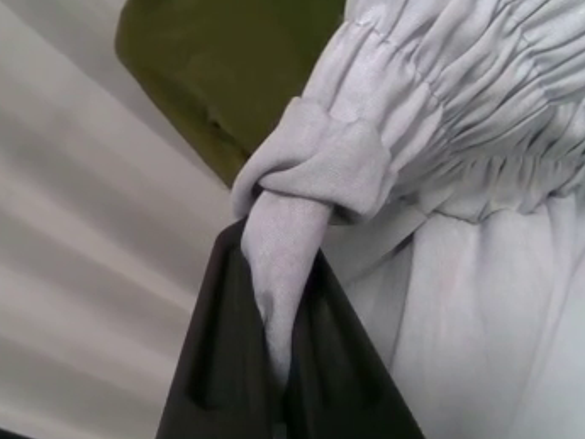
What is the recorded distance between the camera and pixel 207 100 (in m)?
0.591

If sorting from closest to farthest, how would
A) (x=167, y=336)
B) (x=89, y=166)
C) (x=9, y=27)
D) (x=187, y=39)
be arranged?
(x=187, y=39), (x=9, y=27), (x=89, y=166), (x=167, y=336)

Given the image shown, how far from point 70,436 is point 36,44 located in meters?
0.883

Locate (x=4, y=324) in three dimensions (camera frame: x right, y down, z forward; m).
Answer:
(-0.610, 0.223, 1.087)

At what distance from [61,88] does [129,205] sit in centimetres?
28.2

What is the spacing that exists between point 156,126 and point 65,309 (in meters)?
0.448

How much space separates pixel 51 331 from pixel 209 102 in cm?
81.4

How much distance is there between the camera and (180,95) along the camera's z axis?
1.926ft

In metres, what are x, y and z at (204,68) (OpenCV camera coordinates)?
(-0.090, -0.153, 0.561)

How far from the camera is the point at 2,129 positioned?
3.054 ft

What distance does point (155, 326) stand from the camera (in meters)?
1.318

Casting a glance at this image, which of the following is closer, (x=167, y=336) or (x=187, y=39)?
(x=187, y=39)

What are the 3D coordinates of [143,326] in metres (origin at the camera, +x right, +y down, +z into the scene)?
(-0.363, 0.261, 1.296)

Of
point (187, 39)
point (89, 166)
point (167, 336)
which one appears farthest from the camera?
point (167, 336)

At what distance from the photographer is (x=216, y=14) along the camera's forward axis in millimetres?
515

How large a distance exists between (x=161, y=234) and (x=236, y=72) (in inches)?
28.13

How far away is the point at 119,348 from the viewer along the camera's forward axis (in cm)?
128.3

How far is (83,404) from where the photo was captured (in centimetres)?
125.7

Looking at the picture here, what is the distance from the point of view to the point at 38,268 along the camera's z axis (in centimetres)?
107.5

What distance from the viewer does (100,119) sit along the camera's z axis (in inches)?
40.76

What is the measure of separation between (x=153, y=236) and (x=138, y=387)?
1.480 feet

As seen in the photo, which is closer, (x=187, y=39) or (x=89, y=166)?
(x=187, y=39)

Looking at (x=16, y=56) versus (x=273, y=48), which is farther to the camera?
(x=16, y=56)
